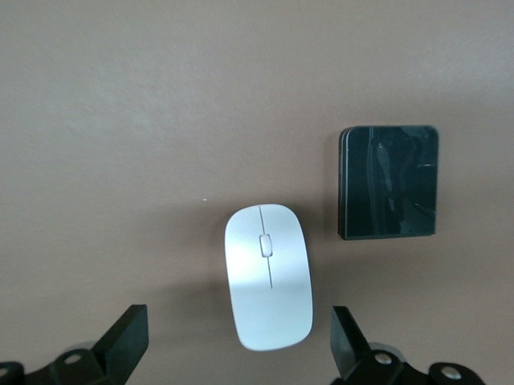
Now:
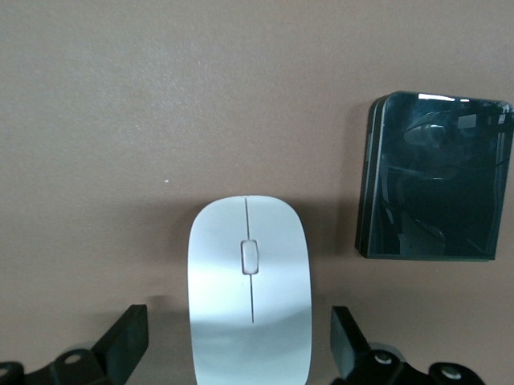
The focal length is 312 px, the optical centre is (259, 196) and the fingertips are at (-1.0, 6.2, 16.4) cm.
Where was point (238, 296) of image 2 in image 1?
[260, 270]
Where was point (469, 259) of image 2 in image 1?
[417, 235]
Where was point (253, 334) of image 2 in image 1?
[273, 295]
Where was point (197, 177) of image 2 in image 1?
[225, 195]
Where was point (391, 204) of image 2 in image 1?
[359, 203]
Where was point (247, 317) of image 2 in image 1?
[268, 284]
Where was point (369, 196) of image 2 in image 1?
[343, 198]
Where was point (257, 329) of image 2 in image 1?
[275, 291]
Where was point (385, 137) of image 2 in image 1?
[350, 158]
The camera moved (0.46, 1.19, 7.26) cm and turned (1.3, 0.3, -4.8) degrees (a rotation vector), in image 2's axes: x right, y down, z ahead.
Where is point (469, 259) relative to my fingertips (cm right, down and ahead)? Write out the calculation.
Same point in image 1: (417, 235)
Lens distortion: small
With the camera's turn undone = (417, 235) rotated by (-1.3, -0.3, 4.8) degrees = (411, 255)
Parallax in x = 411 − 469 = -58 px
Pixels from centre = 411 − 259 = 152 px
Depth = (focal length × move right − pixels from centre × move ahead) / parallax = (312 × 0.46 − 152 × 7.26) / (-58) = (143.52 − 1103.52) / (-58) = -960 / (-58) = 16.6 cm
Right of the camera = (x − centre x) × depth / focal length = (469 − 259) × 16.6 / 312 = 11.2 cm
Down from the camera = (y − centre y) × depth / focal length = (259 − 196) × 16.6 / 312 = 3.4 cm
From the fingertips = (right, down, depth) − fingertips = (11.2, 3.4, 16.6) − (-1.0, 6.2, 16.4) = (12.2, -2.8, 0.2) cm
Between the fingers? no
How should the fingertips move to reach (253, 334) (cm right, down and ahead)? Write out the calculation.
Same point in image 1: (273, 295)
Lens distortion: small
With the camera's turn undone = (273, 295) rotated by (-1.3, -0.3, 4.8) degrees = (263, 304)
Parallax in y = 304 − 334 = -30 px
Pixels from centre = 304 − 196 = 108 px
Depth = (focal length × move down − pixels from centre × move ahead) / parallax = (312 × 1.19 − 108 × 7.26) / (-30) = (371.28 − 784.08) / (-30) = -412.8 / (-30) = 13.8 cm
Right of the camera = (x − centre x) × depth / focal length = (253 − 259) × 13.8 / 312 = -0.3 cm
Down from the camera = (y − centre y) × depth / focal length = (334 − 196) × 13.8 / 312 = 6.1 cm
From the fingertips = (right, down, depth) − fingertips = (-0.3, 6.1, 13.8) − (-1.0, 6.2, 16.4) = (0.7, -0.1, -2.6) cm
Between the fingers? maybe
